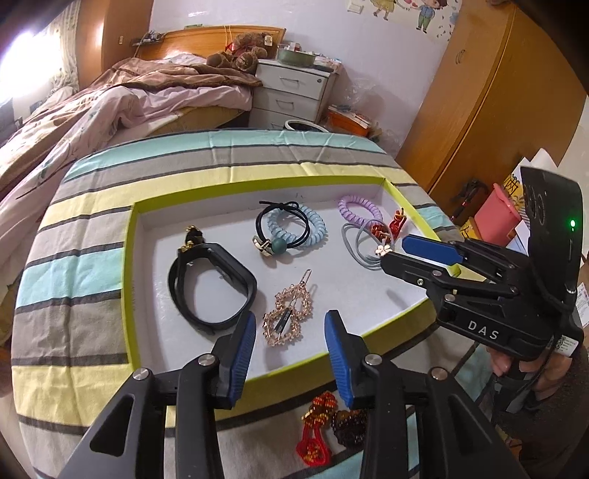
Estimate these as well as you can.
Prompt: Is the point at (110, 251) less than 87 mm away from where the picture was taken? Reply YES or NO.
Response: NO

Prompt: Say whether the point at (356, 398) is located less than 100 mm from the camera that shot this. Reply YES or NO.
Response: YES

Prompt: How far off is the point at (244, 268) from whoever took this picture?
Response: 150 mm

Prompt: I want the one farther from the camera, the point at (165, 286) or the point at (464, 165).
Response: The point at (464, 165)

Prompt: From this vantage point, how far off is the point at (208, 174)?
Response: 238 mm

